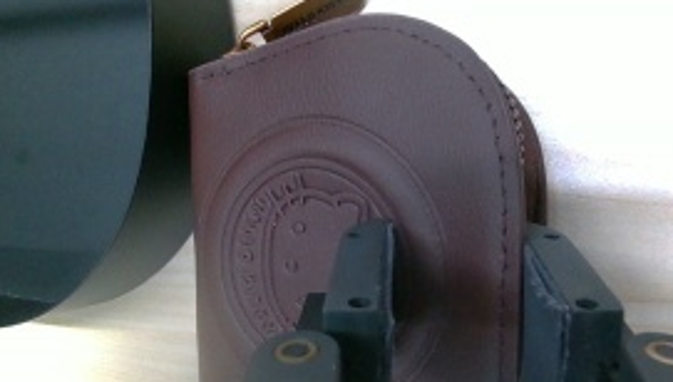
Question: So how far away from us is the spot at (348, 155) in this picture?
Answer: 4.5 in.

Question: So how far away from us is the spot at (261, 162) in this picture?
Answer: 4.8 in.

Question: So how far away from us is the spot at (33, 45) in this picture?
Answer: 7.4 in.

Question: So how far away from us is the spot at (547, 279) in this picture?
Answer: 2.9 in.

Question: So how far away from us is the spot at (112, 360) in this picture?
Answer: 7.1 in.

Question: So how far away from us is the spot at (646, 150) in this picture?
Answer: 4.4 in.

